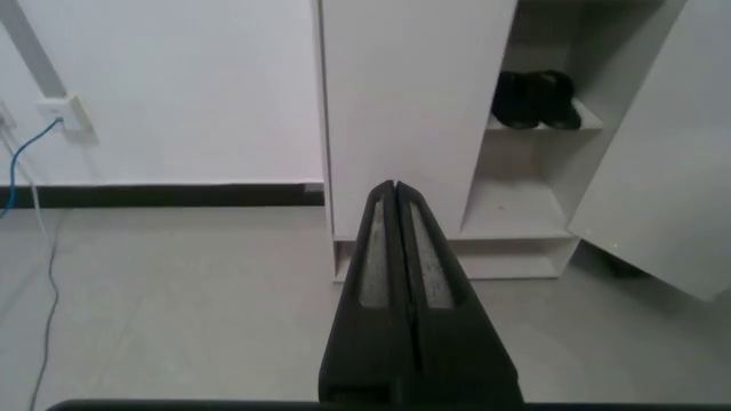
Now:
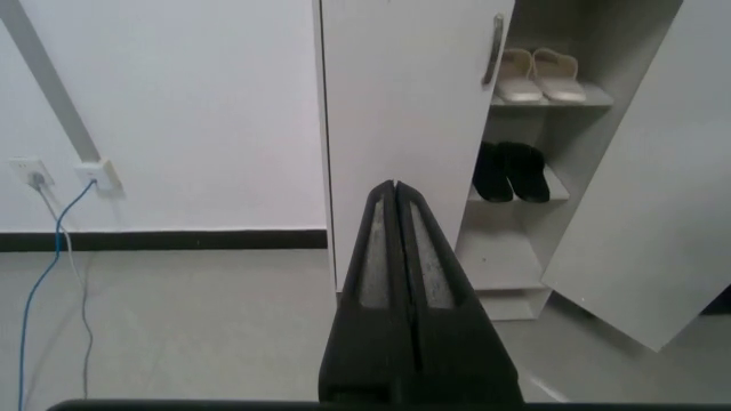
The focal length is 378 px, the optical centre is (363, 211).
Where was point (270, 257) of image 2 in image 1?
[261, 215]
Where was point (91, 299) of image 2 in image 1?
[60, 258]
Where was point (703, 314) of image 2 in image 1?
out of view
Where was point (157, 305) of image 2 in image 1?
[133, 264]
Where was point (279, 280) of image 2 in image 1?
[270, 238]
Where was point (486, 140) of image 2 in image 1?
[502, 73]
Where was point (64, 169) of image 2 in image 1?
[25, 107]
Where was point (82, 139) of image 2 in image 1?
[43, 68]
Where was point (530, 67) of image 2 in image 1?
out of view
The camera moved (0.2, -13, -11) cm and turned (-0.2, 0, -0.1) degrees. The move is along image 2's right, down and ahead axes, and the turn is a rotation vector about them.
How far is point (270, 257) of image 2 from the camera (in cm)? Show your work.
Same point in image 1: (261, 215)
Lens distortion: small
Without the rotation = (261, 215) rotated by (0.2, 0, 0.1) degrees = (261, 214)
Parallax in y = 214 − 257 = -43 px
Pixels from centre = 214 − 211 = 3 px
Depth = (focal length × move down − pixels from centre × move ahead) ÷ parallax = (378 × (-13) − 3 × (-11)) ÷ (-43) = (-4914 − (-33)) ÷ (-43) = -4881 ÷ (-43) = 113.5 cm
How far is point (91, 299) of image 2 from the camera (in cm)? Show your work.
Same point in image 1: (60, 258)
Lens distortion: small
Without the rotation = (60, 258) rotated by (0.2, 0, 0.1) degrees = (60, 256)
Parallax in y = 256 − 299 = -43 px
Pixels from centre = 256 − 211 = 45 px
Depth = (focal length × move down − pixels from centre × move ahead) ÷ parallax = (378 × (-13) − 45 × (-11)) ÷ (-43) = (-4914 − (-495)) ÷ (-43) = -4419 ÷ (-43) = 102.8 cm
